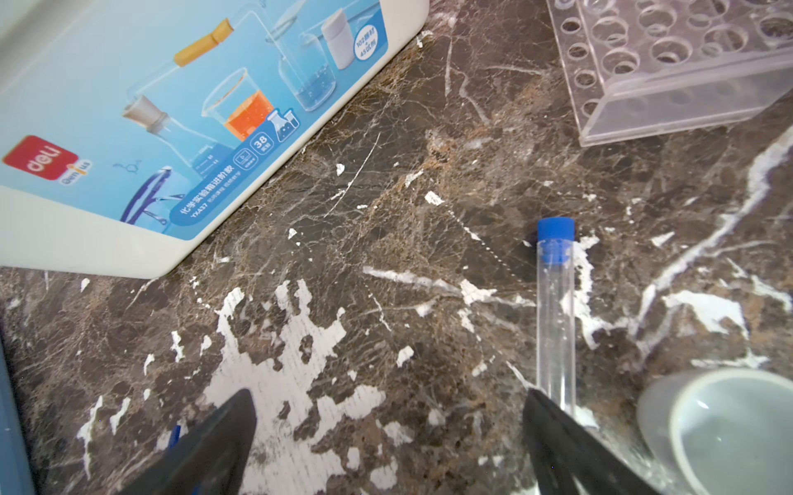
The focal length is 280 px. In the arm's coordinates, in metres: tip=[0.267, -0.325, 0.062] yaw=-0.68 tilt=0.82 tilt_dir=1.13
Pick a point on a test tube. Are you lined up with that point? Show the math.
Test tube: at (554, 229)
Spot straight below the gripper: (408, 387)
Error right in the image ≈ 0.075 m
Error up in the image ≈ 0.068 m
Image right, in the arm's axes = (cos(yaw), sin(yaw)) = (cos(-0.68), sin(-0.68)) = (0.778, -0.629)
Image up, in the arm's axes = (-sin(yaw), cos(yaw)) = (0.629, 0.778)
Move = error right × image right + error up × image up = 0.075 × (0.778, -0.629) + 0.068 × (0.629, 0.778) = (0.101, 0.006) m
Goal = tip + move = (0.267, -0.325) + (0.101, 0.006) = (0.368, -0.319) m
Distance to move = √(0.101² + 0.006²) = 0.101 m
Lined up (within 0.02 m)? 0.101 ≥ 0.02, so no
